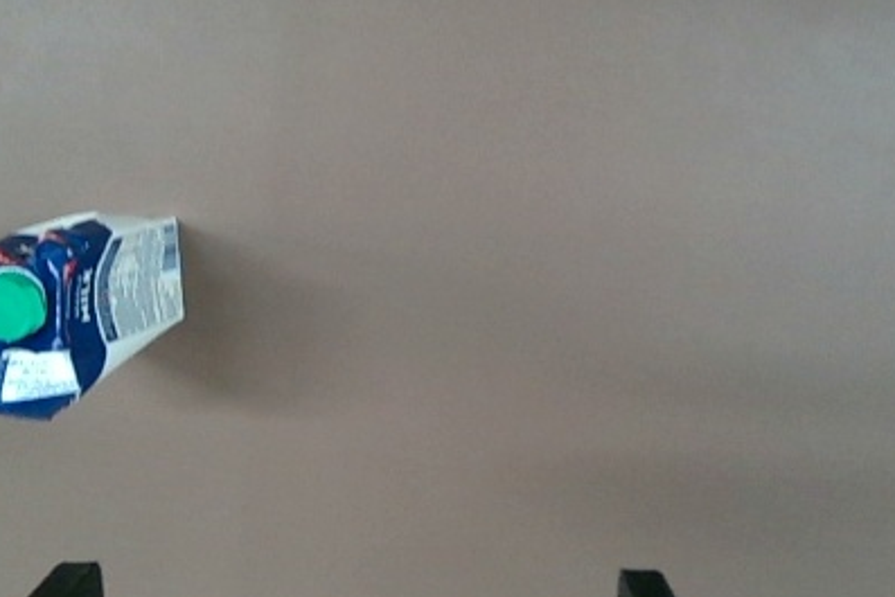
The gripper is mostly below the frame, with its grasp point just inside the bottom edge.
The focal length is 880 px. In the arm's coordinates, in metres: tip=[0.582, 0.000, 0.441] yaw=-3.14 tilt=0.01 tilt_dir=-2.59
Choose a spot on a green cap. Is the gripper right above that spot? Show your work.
Green cap: at (7, 303)
Where the gripper would land: (398, 289)
Gap right in the image ≈ -0.176 m
Gap up in the image ≈ 0.022 m
Image right, in the arm's axes = (cos(yaw), sin(yaw)) = (cos(-3.14), sin(-3.14)) = (-1.000, -0.002)
Image up, in the arm's axes = (-sin(yaw), cos(yaw)) = (0.002, -1.000)
Move = gap right * image right + gap up * image up = -0.176 * (-1.000, -0.002) + 0.022 * (0.002, -1.000) = (0.176, -0.022) m
Goal = tip + move = (0.582, 0.000) + (0.176, -0.022) = (0.758, -0.022) m
Length of the move = sqrt(0.176^2 + (-0.022)^2) = 0.177 m
Lined up (within 0.02 m)? 0.177 >= 0.02, so no
